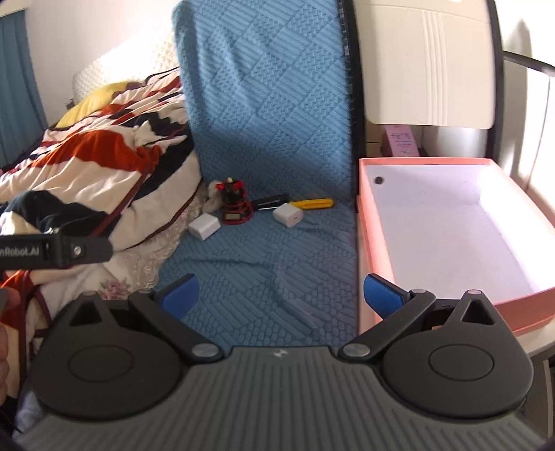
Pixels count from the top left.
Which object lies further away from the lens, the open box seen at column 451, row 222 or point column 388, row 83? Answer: The open box seen at column 451, row 222
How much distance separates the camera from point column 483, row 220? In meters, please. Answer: Approximately 0.420 meters
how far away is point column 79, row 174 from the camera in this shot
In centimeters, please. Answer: Approximately 38.0 centimeters
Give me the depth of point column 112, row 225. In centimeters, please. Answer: Approximately 36.6 centimeters
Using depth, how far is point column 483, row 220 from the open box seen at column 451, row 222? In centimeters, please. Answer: Approximately 8.4 centimeters
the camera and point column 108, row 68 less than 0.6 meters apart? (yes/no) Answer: No
